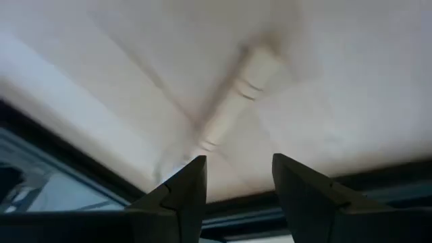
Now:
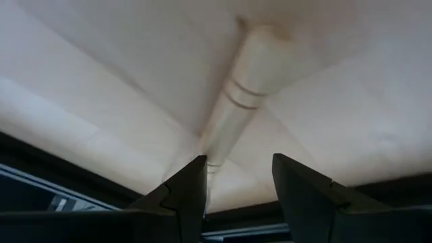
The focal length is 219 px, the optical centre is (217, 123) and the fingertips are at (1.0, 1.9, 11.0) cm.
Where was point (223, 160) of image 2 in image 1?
[213, 152]
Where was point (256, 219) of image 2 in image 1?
[234, 211]
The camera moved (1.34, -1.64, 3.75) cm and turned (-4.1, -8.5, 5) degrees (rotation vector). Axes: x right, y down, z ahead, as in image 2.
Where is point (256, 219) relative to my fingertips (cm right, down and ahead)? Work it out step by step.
Same point in image 1: (234, 211)
Lens distortion: small
With the camera's turn undone = (234, 211) rotated by (4.1, 8.5, -5) degrees = (273, 192)
Parallax in y = 192 − 219 = -27 px
Pixels from centre = 192 − 123 = 69 px
Depth = (focal length × move down − pixels from centre × move ahead) / parallax = (219 × (-1.64) − 69 × 3.75) / (-27) = (-359.16 − 258.75) / (-27) = -617.91 / (-27) = 22.9 cm
Right of the camera = (x − centre x) × depth / focal length = (256 − 217) × 22.9 / 219 = 4.1 cm
Down from the camera = (y − centre y) × depth / focal length = (219 − 123) × 22.9 / 219 = 10.0 cm
From the fingertips = (right, down, depth) − fingertips = (4.1, 10.0, 22.9) − (1.0, 1.9, 11.0) = (3.1, 8.1, 11.9) cm
Between the fingers? no
